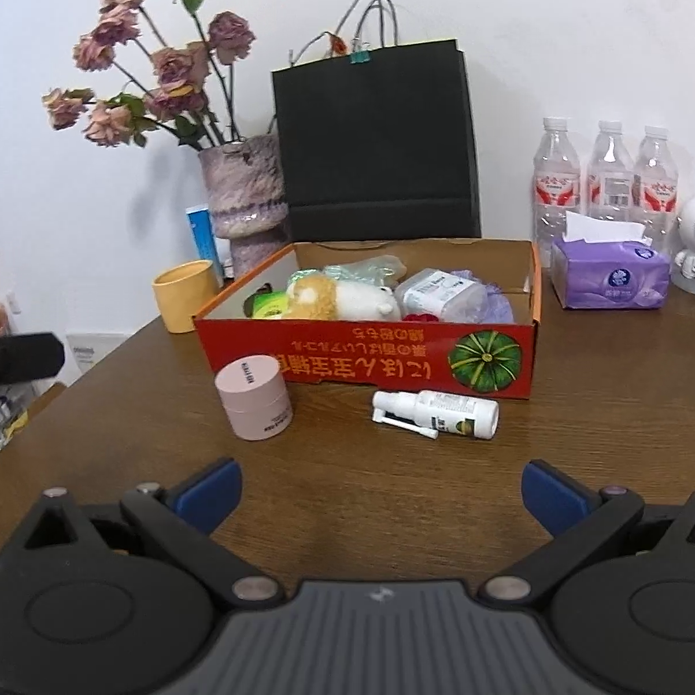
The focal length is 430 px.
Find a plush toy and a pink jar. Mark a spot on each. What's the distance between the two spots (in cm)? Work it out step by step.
Plush toy: pixel (317, 296), depth ≈ 43.0 cm
Pink jar: pixel (252, 388), depth ≈ 32.1 cm
Difference in the image plane ≈ 9.2 cm
Depth difference = 43.0 - 32.1 = 10.9 cm
Total distance = √(difference in the image plane² + depth difference²) = √(9.2² + 10.9²) = 14.3 cm
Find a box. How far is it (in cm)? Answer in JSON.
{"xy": [410, 357], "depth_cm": 35.4}
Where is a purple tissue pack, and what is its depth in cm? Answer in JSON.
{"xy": [621, 273], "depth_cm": 43.8}
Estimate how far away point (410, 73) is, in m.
0.426
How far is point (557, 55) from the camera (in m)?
0.447
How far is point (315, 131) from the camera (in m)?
0.499
